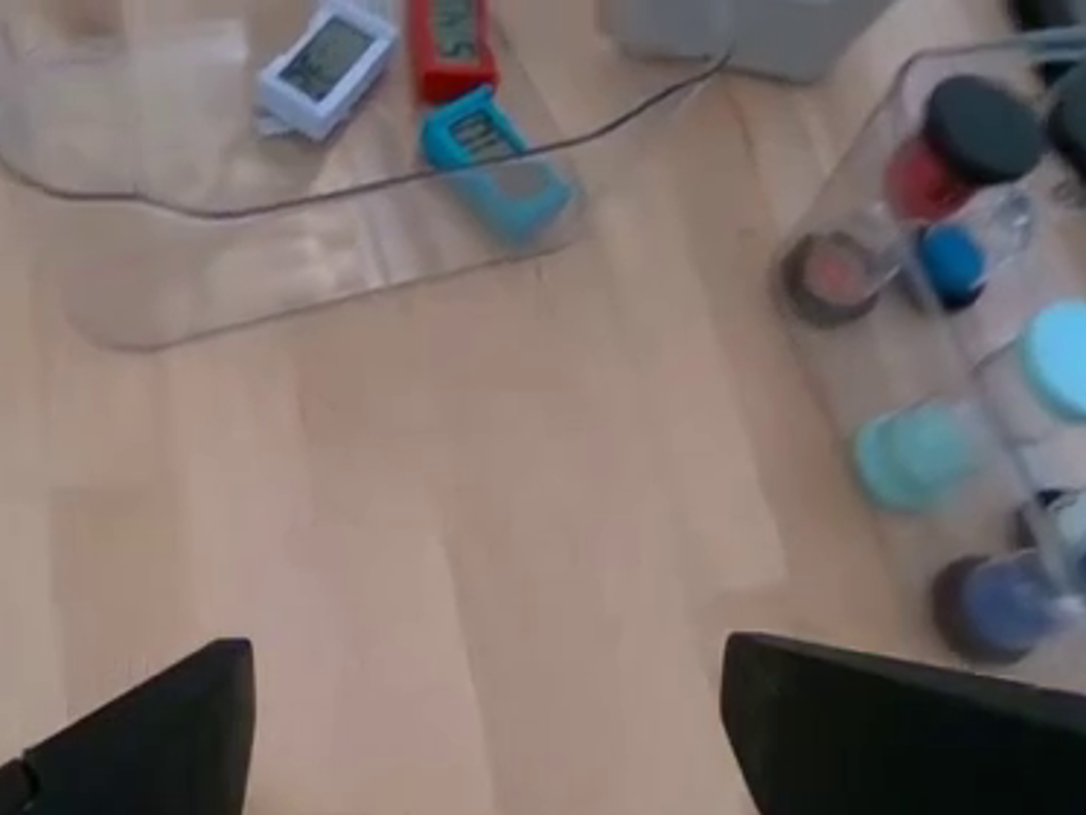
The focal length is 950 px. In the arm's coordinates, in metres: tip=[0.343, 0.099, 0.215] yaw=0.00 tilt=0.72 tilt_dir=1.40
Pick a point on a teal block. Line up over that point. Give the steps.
Teal block: at (496, 158)
Spot straight below the gripper: (345, 801)
Offset right in the picture: about 0.056 m
Offset up in the picture: about 0.265 m
Picture right, in the arm's axes = (cos(yaw), sin(yaw)) = (cos(0.00), sin(0.00)) = (1.000, 0.000)
Picture up, in the arm's axes = (-sin(yaw), cos(yaw)) = (0.000, 1.000)
Move = offset right * picture right + offset up * picture up = 0.056 * (1.000, 0.000) + 0.265 * (0.000, 1.000) = (0.056, 0.265) m
New position = tip + move = (0.343, 0.099) + (0.056, 0.265) = (0.399, 0.364) m
Length of the move = sqrt(0.056^2 + 0.265^2) = 0.271 m
Lined up before moving (within 0.02 m)? 0.271 >= 0.02, so no
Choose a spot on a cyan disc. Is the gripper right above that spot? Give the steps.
Cyan disc: at (1084, 362)
Spot straight below the gripper: (345, 801)
Offset right in the picture: about 0.239 m
Offset up in the picture: about 0.139 m
Picture right, in the arm's axes = (cos(yaw), sin(yaw)) = (cos(0.00), sin(0.00)) = (1.000, 0.000)
Picture up, in the arm's axes = (-sin(yaw), cos(yaw)) = (0.000, 1.000)
Move = offset right * picture right + offset up * picture up = 0.239 * (1.000, 0.000) + 0.139 * (0.000, 1.000) = (0.239, 0.139) m
New position = tip + move = (0.343, 0.099) + (0.239, 0.139) = (0.582, 0.238) m
Length of the move = sqrt(0.239^2 + 0.139^2) = 0.276 m
Lined up (within 0.02 m)? 0.276 >= 0.02, so no
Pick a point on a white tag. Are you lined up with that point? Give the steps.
White tag: at (321, 65)
Spot straight below the gripper: (345, 801)
Offset right in the picture: about -0.020 m
Offset up in the picture: about 0.300 m
Picture right, in the arm's axes = (cos(yaw), sin(yaw)) = (cos(0.00), sin(0.00)) = (1.000, 0.000)
Picture up, in the arm's axes = (-sin(yaw), cos(yaw)) = (0.000, 1.000)
Move = offset right * picture right + offset up * picture up = -0.020 * (1.000, 0.000) + 0.300 * (0.000, 1.000) = (-0.020, 0.300) m
New position = tip + move = (0.343, 0.099) + (-0.020, 0.300) = (0.323, 0.399) m
Length of the move = sqrt((-0.020)^2 + 0.300^2) = 0.301 m
Lined up (within 0.02 m)? 0.301 >= 0.02, so no
